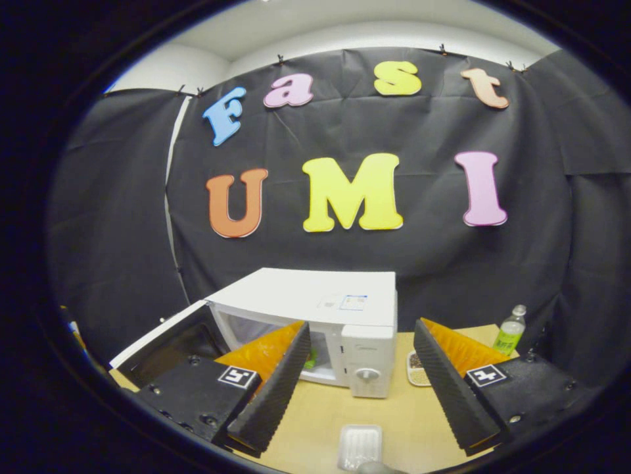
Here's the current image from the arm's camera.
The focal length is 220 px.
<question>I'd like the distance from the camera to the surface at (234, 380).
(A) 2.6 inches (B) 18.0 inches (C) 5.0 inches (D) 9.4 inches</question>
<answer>(A)</answer>
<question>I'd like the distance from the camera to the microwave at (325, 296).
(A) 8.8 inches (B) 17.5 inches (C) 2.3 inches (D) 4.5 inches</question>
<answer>(B)</answer>
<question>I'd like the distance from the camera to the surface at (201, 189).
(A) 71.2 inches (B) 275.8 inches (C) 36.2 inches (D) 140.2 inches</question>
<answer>(C)</answer>
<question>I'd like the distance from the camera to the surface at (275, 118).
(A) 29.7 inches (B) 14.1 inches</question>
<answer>(A)</answer>
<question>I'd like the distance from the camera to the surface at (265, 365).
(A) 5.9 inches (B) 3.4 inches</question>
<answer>(B)</answer>
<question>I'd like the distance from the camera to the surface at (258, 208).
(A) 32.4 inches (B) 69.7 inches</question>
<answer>(A)</answer>
